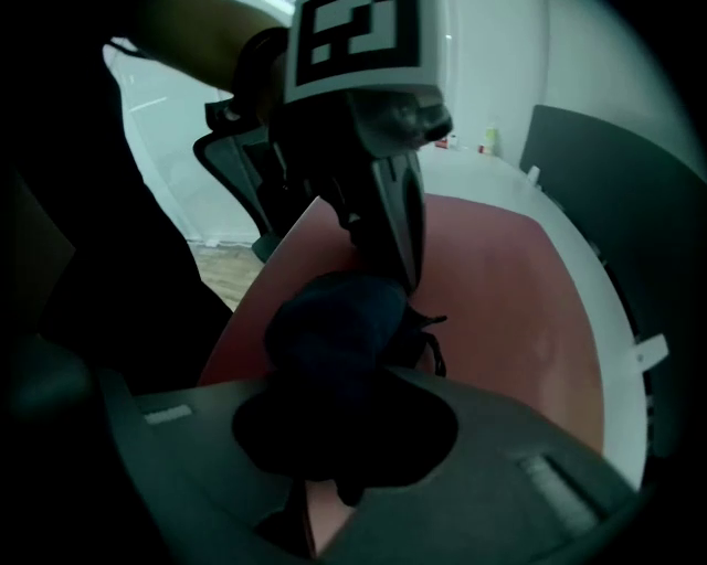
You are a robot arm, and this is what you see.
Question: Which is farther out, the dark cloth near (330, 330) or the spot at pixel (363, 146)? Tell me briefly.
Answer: That would be the dark cloth near (330, 330).

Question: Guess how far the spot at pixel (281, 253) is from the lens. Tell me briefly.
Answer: I'd estimate 0.183 metres.

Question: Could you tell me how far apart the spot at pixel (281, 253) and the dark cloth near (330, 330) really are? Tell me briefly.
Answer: ~0.133 metres

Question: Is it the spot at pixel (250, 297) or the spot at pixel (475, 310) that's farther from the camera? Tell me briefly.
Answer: The spot at pixel (250, 297), it's more distant.

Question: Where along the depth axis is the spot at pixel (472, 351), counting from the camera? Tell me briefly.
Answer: Roughly 0.109 metres from the viewpoint.

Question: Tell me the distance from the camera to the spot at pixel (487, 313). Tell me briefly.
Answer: Its depth is about 0.125 metres.

